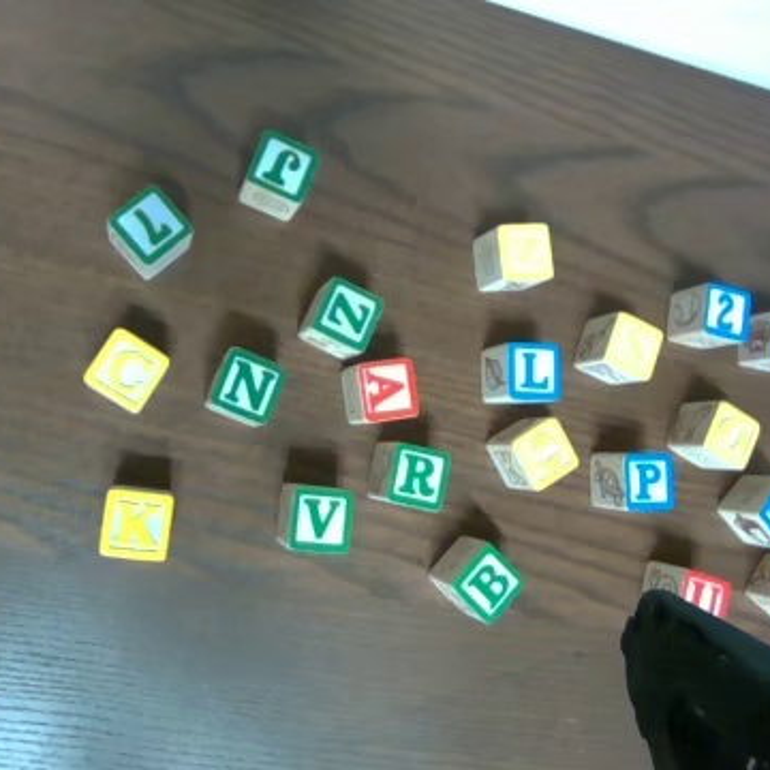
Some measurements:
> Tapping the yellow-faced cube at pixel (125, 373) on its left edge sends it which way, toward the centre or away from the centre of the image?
toward the centre
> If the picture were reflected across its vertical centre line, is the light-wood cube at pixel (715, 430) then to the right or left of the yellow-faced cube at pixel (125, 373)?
left
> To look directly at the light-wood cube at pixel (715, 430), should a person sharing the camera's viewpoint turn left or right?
right
